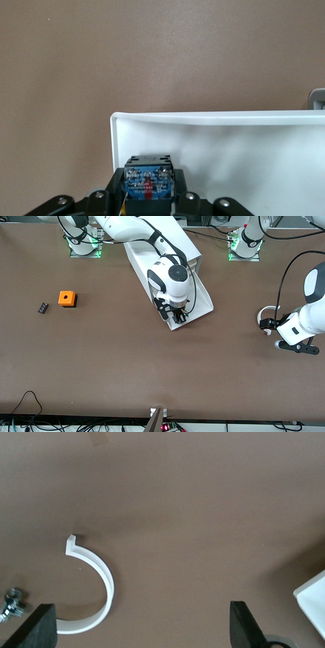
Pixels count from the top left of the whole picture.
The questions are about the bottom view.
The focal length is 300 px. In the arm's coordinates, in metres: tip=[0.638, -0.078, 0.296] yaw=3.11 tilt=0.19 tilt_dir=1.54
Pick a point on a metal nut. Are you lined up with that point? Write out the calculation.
Metal nut: pixel (10, 605)
Spot straight below the gripper: (156, 484)
Gap right in the image ~ -0.252 m
Gap up in the image ~ -0.201 m
Image right, in the arm's axes = (cos(yaw), sin(yaw)) = (cos(3.11), sin(3.11)) = (-1.000, 0.032)
Image up, in the arm's axes = (-sin(yaw), cos(yaw)) = (-0.032, -1.000)
Move = gap right * image right + gap up * image up = -0.252 * (-1.000, 0.032) + (-0.201) * (-0.032, -1.000) = (0.258, 0.193) m
New position = tip + move = (0.638, -0.078) + (0.258, 0.193) = (0.896, 0.115) m
Length of the move = sqrt(0.258**2 + 0.193**2) = 0.322 m
Lined up (within 0.02 m)? 0.322 >= 0.02, so no
